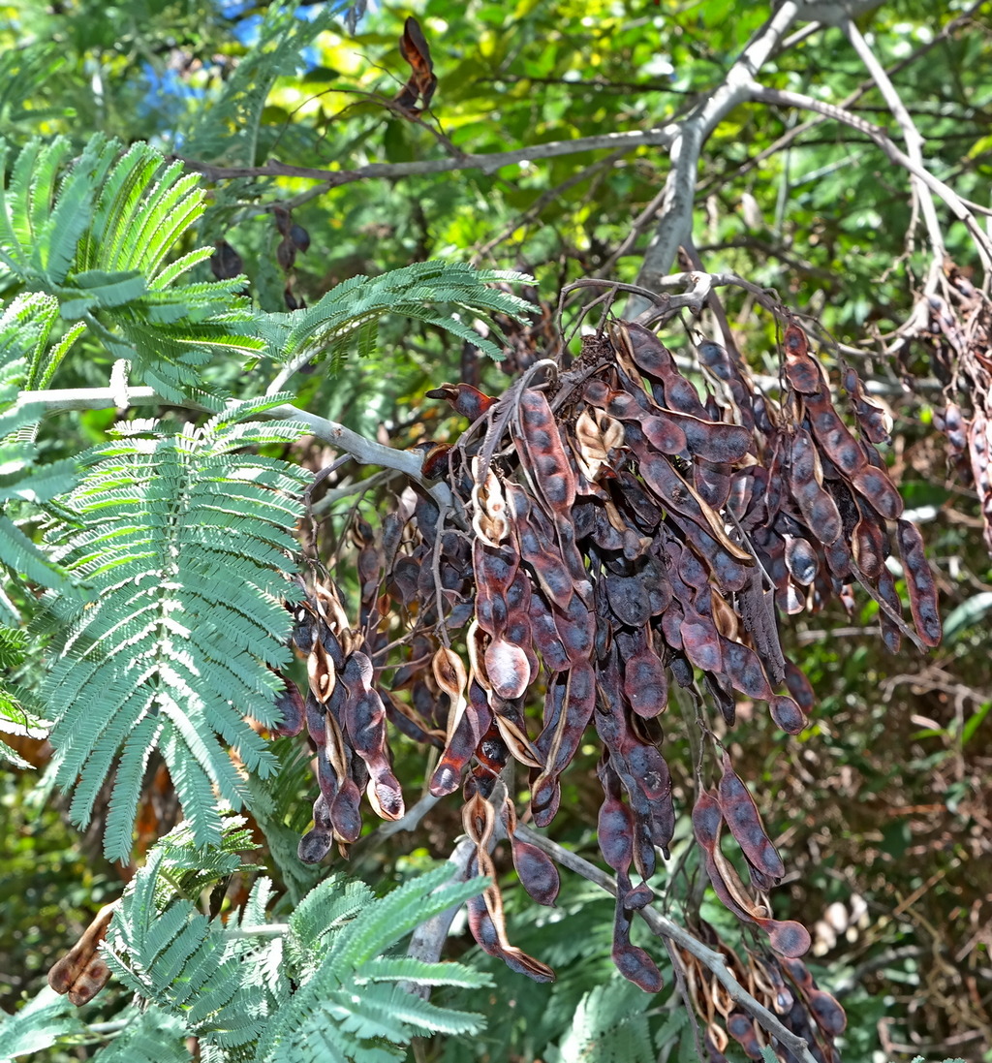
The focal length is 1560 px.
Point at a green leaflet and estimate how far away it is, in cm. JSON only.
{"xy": [171, 614], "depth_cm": 41.4}
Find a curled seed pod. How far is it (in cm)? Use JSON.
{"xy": [747, 823], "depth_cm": 45.6}
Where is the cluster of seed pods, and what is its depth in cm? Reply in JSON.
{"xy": [602, 609], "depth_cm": 44.8}
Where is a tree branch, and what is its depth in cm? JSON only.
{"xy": [440, 164], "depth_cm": 67.3}
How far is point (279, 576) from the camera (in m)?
0.429
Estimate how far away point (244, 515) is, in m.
0.423
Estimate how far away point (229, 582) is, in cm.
41.7
